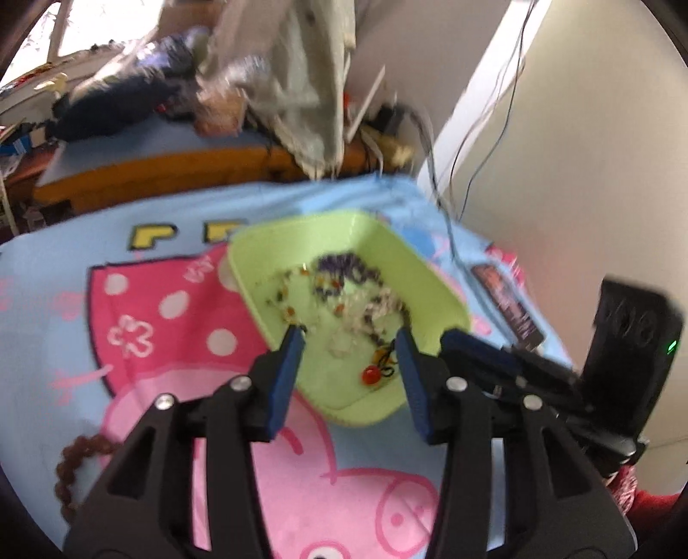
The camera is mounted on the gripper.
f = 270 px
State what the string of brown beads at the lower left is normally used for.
Wearing as jewellery or counting prayers
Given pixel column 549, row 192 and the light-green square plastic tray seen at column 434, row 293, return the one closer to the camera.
Going with the light-green square plastic tray seen at column 434, row 293.
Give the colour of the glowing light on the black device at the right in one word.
Green
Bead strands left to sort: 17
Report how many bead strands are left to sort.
17 bead strands
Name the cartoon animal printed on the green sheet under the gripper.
The sheet is blue, not green, and the cartoon printed on it is a pink pig.
